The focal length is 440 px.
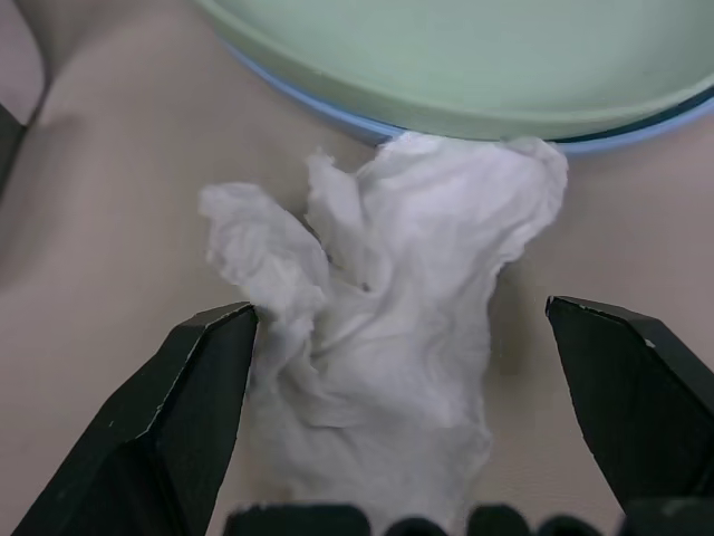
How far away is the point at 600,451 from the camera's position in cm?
8.3

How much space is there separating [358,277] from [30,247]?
8.5 centimetres

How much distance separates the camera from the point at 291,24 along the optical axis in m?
0.122

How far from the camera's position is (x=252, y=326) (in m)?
0.090

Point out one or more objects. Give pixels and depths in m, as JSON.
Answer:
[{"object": "light blue plate", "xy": [318, 108], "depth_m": 0.113}, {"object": "crumpled white tissue", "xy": [379, 336], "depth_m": 0.091}]

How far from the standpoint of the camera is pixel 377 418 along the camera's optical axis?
0.088m

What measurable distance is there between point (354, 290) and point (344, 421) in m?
0.026

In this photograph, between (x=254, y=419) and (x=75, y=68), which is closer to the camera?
(x=254, y=419)

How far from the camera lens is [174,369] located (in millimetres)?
67

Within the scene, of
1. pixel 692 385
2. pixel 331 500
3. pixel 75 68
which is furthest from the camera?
pixel 75 68

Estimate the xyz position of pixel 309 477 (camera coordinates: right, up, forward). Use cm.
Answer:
(-0.8, -4.2, 8.8)

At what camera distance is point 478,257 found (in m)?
0.095

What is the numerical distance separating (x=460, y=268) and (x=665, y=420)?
4.4cm

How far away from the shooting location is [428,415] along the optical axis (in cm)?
8.8

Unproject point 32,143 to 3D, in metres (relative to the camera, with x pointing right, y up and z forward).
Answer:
(-0.088, 0.035, 0.121)

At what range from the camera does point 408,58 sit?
0.127 metres

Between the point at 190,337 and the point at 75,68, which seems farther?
the point at 75,68

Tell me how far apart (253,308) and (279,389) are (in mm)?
17
